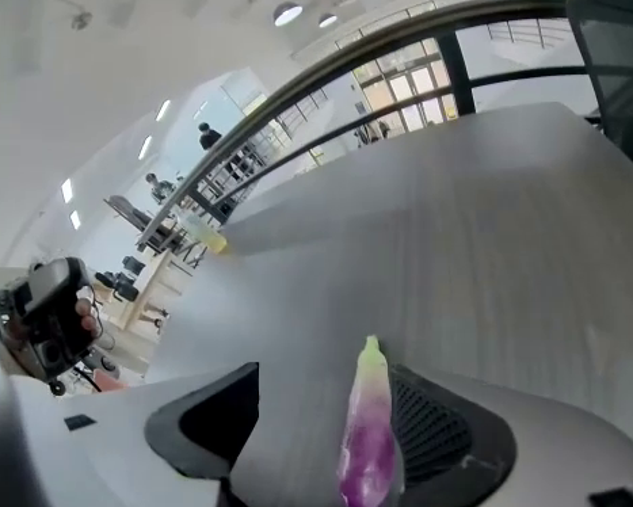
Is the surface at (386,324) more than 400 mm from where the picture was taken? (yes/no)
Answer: No.
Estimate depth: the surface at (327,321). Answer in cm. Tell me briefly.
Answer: The range from the camera to the surface at (327,321) is 26.8 cm.
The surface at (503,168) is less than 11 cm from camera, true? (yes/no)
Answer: No.
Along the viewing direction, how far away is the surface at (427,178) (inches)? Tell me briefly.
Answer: From the lens, the surface at (427,178) is about 12.7 in away.
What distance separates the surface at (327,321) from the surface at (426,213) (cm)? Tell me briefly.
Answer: Measured in 3D, the distance from the surface at (327,321) to the surface at (426,213) is 21.5 cm.
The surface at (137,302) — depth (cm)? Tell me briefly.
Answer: Measured from the camera, the surface at (137,302) is 129.8 cm away.
